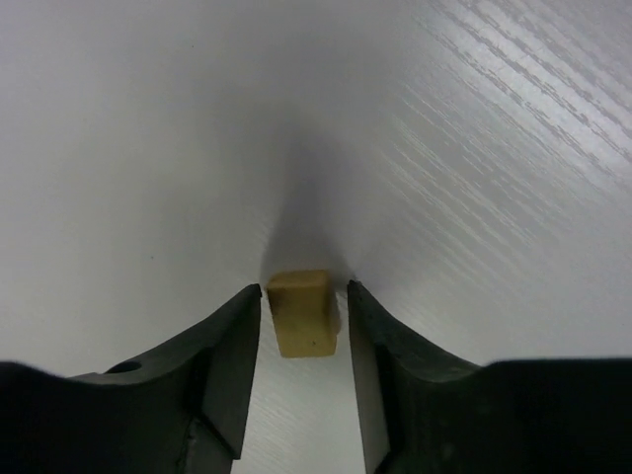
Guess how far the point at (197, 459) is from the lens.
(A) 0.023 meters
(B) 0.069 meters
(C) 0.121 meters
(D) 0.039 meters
B

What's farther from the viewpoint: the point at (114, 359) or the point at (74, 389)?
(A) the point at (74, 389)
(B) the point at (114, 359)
B

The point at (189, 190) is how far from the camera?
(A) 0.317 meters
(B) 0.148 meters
B

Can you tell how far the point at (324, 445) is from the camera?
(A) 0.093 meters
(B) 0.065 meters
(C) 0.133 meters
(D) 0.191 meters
D

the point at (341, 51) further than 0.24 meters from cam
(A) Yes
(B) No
B

